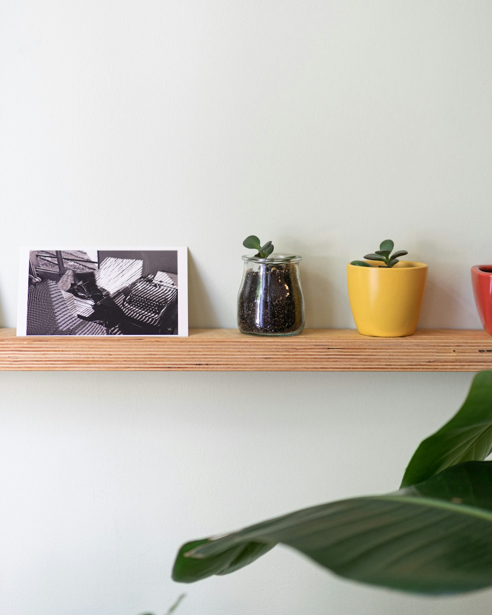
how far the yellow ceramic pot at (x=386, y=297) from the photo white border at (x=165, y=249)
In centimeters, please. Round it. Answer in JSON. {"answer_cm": 22}
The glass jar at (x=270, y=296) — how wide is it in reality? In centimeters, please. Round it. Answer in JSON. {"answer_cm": 6}
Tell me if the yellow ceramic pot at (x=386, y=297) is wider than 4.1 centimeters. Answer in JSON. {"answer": true}
